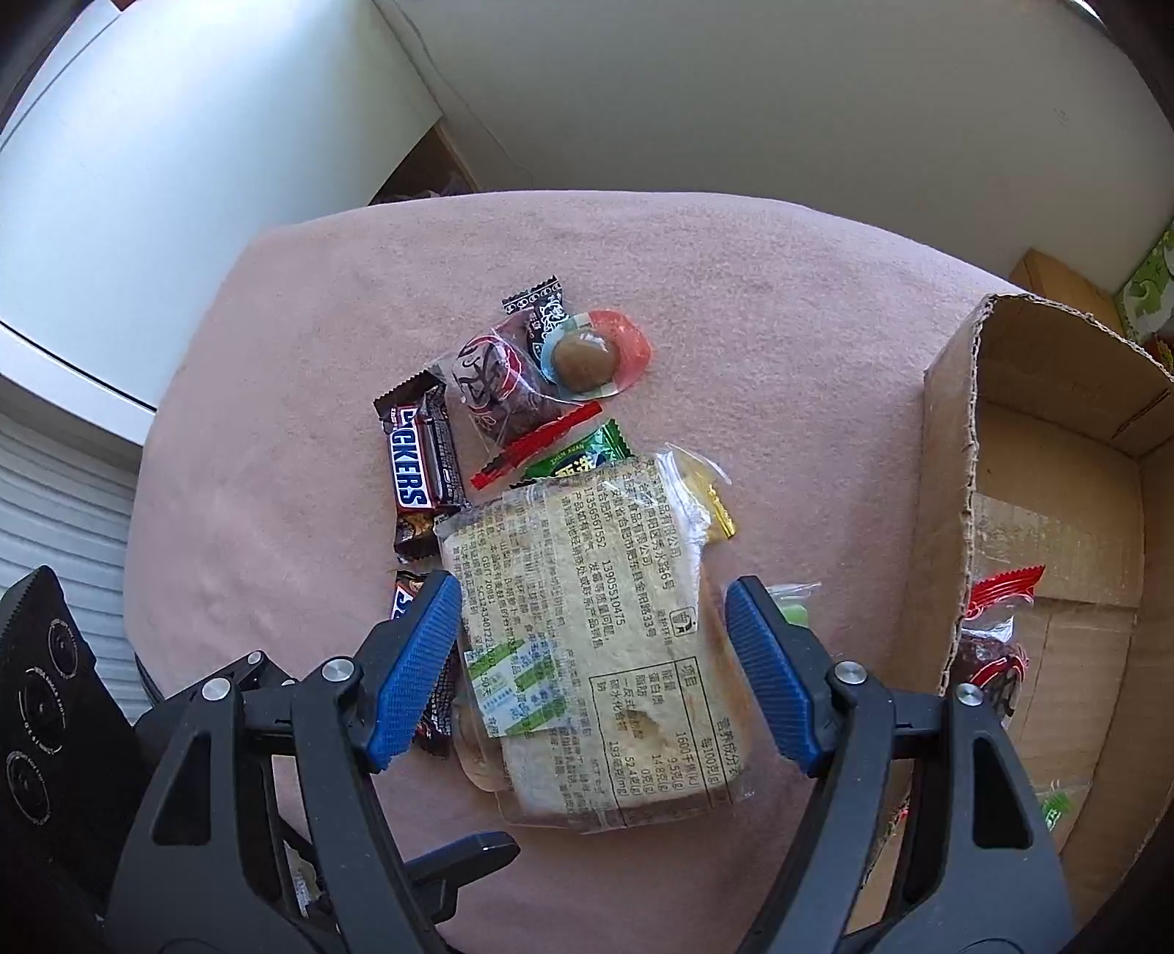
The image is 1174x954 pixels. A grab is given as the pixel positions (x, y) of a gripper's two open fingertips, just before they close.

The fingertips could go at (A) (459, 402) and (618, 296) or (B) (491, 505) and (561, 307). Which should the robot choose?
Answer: A

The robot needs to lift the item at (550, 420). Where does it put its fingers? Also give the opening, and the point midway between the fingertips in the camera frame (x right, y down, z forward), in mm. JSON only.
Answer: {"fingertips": [[454, 417], [624, 292]], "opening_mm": 90, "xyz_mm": [-22, -47, 185]}

